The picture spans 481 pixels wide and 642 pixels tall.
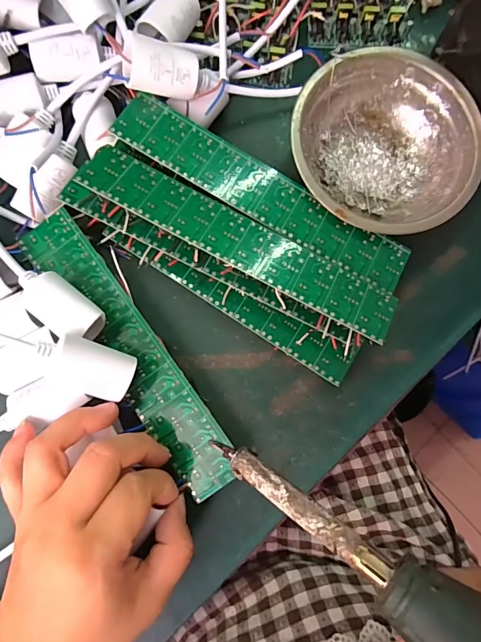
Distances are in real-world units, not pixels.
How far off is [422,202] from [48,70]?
271 mm

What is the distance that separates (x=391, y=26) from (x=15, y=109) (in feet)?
0.949

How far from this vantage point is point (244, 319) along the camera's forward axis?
26.6 centimetres

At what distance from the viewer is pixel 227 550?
0.258m

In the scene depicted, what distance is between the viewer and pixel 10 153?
273 millimetres

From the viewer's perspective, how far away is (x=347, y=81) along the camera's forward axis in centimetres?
29.1

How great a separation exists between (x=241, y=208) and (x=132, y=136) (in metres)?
0.080

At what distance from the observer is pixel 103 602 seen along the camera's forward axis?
17.9cm

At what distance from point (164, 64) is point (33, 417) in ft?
0.741

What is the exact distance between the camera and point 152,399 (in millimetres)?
255

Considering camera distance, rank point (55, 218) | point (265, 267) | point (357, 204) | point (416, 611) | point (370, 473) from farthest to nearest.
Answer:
point (370, 473)
point (357, 204)
point (55, 218)
point (265, 267)
point (416, 611)

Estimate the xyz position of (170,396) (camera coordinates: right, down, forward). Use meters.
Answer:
(-0.044, 0.047, 0.253)

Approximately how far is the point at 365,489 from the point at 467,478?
33.09 inches

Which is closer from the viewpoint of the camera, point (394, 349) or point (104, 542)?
point (104, 542)

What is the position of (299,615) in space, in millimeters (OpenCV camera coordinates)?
(44, 219, 295)

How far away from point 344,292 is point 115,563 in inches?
7.36

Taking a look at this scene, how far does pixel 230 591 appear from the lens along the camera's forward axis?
31.4cm

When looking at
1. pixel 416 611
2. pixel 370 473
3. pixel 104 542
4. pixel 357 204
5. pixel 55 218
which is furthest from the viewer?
pixel 370 473

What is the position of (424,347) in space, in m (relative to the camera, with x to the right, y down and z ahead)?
(0.130, 0.019, 0.286)

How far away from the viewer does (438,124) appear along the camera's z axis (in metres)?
0.298

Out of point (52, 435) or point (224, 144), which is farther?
point (224, 144)

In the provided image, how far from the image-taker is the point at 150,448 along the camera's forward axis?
23.0 cm

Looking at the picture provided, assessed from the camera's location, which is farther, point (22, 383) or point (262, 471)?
point (22, 383)
